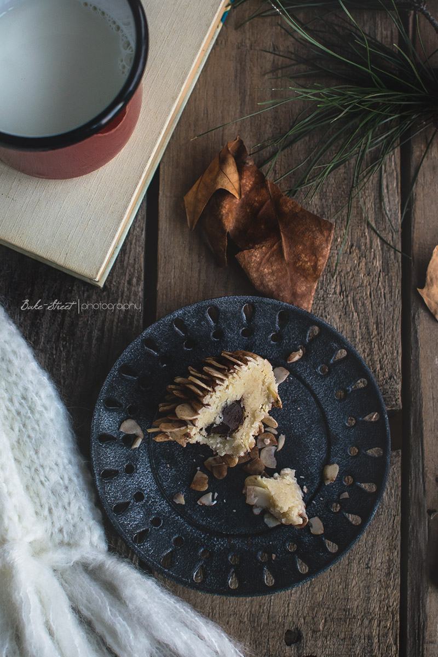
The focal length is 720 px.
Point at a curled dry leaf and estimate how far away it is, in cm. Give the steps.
Location: (260, 227)
Endpoints: (207, 168), (315, 288)
Apparent size = √((315 − 207)² + (288 − 168)²) = 161 px
Real size ≈ 9.5 cm
Depth = focal length × real size ÷ apparent size = 720 × 9.5 ÷ 161 = 42.5 cm
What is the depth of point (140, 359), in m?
0.411
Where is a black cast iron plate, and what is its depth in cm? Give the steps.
Location: (304, 420)
Endpoints: (122, 538), (362, 362)
Apparent size = √((362 − 122)² + (538 − 362)²) = 298 px
Real size ≈ 17.0 cm
Depth = focal length × real size ÷ apparent size = 720 × 17.0 ÷ 298 = 41.1 cm
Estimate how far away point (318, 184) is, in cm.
44.2
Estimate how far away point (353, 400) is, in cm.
42.0
